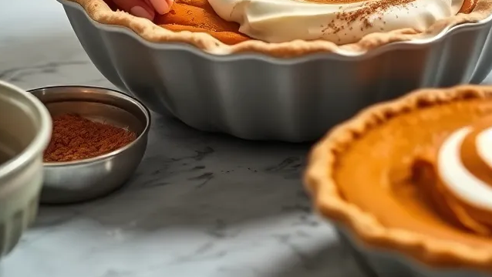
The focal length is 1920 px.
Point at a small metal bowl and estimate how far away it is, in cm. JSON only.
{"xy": [102, 165], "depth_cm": 90.5}
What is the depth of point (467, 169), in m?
0.825
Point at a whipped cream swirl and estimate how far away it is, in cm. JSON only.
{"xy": [352, 15], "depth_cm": 95.7}
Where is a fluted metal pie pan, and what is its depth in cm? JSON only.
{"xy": [301, 65], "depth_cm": 91.2}
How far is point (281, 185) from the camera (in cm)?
93.3
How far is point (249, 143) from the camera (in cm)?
97.3
